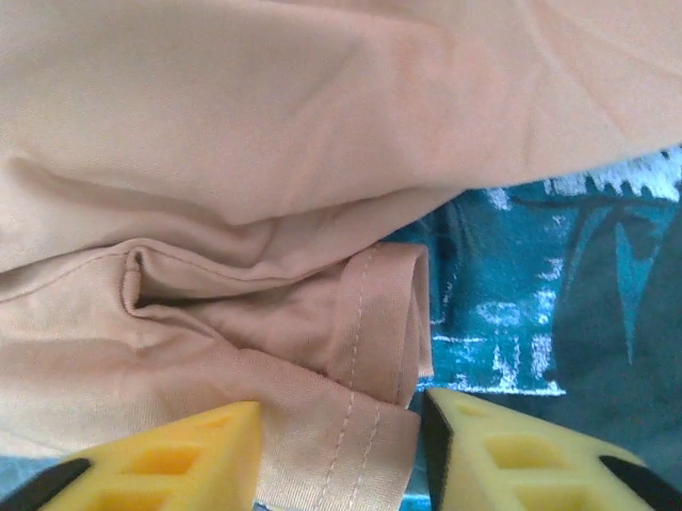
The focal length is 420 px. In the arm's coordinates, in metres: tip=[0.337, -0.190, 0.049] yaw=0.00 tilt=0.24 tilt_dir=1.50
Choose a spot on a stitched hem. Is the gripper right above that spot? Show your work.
Stitched hem: pixel (368, 319)
Going straight down, the gripper lands at: (341, 411)
Offset right in the image: about 0.006 m
Offset up in the image: about 0.020 m
Image right, in the arm's axes = (cos(yaw), sin(yaw)) = (cos(0.00), sin(0.00)) = (1.000, 0.000)
Image up, in the arm's axes = (-sin(yaw), cos(yaw)) = (0.000, 1.000)
Move = offset right * image right + offset up * image up = 0.006 * (1.000, 0.000) + 0.020 * (0.000, 1.000) = (0.006, 0.020) m
New position = tip + move = (0.337, -0.190) + (0.006, 0.020) = (0.343, -0.170) m
Distance to move = sqrt(0.006^2 + 0.020^2) = 0.021 m
Lined up (within 0.02 m)? 0.021 >= 0.02, so no
